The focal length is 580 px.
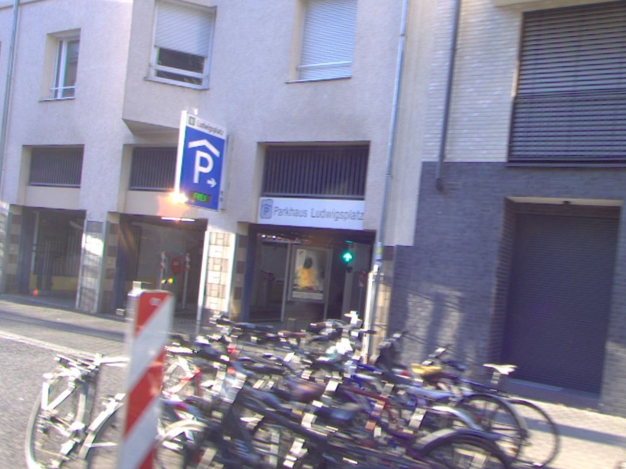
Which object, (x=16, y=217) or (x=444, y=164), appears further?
(x=16, y=217)

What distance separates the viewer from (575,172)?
7.92 m

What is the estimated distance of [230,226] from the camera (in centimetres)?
1187

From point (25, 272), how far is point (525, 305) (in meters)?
13.7

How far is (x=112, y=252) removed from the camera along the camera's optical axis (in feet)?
46.9

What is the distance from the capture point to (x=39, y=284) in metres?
17.4

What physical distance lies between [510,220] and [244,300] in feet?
18.5

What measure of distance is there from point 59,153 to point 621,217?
13473mm

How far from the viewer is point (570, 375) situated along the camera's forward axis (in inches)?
321

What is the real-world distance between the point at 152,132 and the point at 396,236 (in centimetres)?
634

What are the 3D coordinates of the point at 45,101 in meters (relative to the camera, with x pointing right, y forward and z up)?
(-6.54, 16.04, 3.12)

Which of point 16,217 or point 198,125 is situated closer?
point 198,125

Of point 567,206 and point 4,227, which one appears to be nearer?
point 567,206

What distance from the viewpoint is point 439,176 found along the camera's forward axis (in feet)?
29.6

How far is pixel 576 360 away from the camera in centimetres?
812

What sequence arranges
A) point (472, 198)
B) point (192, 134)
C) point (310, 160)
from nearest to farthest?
point (472, 198) < point (192, 134) < point (310, 160)

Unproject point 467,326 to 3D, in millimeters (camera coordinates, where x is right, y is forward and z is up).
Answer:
(2387, 8622, -1365)

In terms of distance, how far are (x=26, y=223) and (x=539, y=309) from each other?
45.8ft

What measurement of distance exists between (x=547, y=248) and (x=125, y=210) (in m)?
9.55

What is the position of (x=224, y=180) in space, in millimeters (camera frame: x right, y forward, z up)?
(-1678, 11889, 989)

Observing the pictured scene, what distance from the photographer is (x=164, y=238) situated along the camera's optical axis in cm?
2035

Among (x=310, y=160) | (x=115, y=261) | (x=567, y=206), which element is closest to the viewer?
(x=567, y=206)

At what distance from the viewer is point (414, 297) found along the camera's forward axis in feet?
30.3
